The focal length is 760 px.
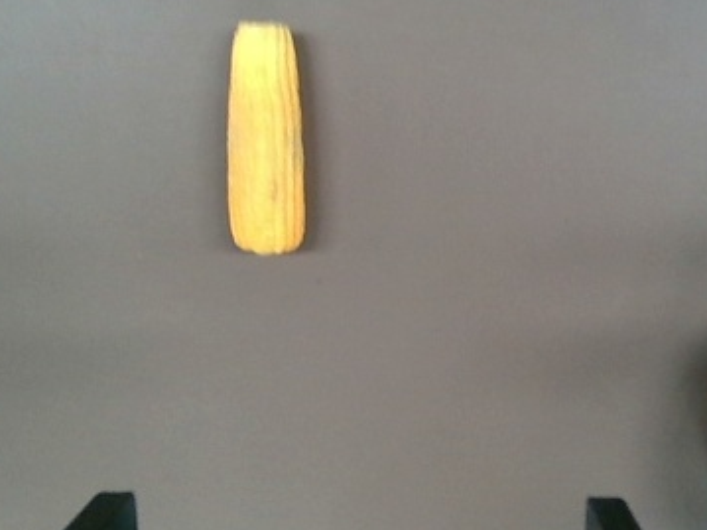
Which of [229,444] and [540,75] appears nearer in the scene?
[540,75]

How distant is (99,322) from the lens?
0.588 m

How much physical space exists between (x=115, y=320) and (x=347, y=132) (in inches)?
8.81

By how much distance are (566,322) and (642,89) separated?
7.07 inches

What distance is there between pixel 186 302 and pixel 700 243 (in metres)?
0.385

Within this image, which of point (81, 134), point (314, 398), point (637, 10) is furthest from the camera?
point (314, 398)

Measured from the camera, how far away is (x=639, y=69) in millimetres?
520

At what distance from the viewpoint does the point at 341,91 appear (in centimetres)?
53.6

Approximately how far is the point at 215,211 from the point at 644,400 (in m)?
0.357

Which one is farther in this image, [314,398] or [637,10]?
[314,398]

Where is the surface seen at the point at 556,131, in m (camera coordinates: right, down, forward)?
(0.146, -0.096, 0.534)

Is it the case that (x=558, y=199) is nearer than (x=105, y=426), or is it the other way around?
(x=558, y=199)

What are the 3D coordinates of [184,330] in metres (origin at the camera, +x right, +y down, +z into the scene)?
(-0.126, 0.048, 0.586)

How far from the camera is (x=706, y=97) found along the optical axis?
0.522 meters

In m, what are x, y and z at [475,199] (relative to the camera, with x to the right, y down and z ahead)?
(0.089, -0.047, 0.549)

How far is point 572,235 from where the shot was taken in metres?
0.551

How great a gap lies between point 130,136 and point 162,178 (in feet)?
0.118

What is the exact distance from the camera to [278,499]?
61.5cm

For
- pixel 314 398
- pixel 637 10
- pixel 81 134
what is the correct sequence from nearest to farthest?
pixel 637 10
pixel 81 134
pixel 314 398

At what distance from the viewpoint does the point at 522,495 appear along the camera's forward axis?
0.603 m

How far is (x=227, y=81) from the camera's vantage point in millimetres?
540

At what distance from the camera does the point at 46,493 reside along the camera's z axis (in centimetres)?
62.5

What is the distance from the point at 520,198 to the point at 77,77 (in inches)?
12.79
